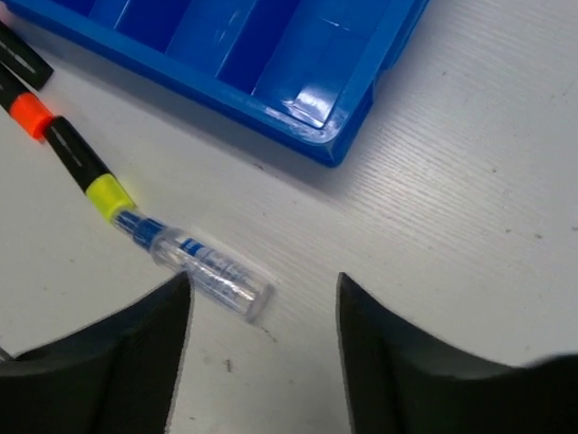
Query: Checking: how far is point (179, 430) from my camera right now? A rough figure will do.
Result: 311 mm.
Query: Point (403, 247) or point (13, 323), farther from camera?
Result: Point (13, 323).
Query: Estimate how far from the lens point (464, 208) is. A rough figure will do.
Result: 283 mm.
